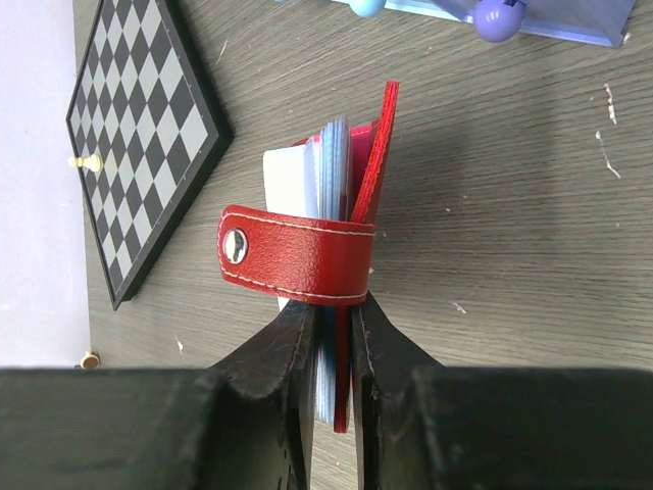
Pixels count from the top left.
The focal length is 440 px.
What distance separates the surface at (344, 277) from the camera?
11.2 cm.

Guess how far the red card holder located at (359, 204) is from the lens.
12.1 cm.

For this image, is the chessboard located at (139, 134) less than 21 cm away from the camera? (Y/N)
N.

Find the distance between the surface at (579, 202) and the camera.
18.3 cm.

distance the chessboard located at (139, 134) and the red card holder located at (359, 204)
41.2 cm.

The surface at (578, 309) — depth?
18.5 cm.

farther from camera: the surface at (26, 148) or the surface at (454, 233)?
The surface at (26, 148).

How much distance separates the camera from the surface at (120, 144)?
50.4 cm.

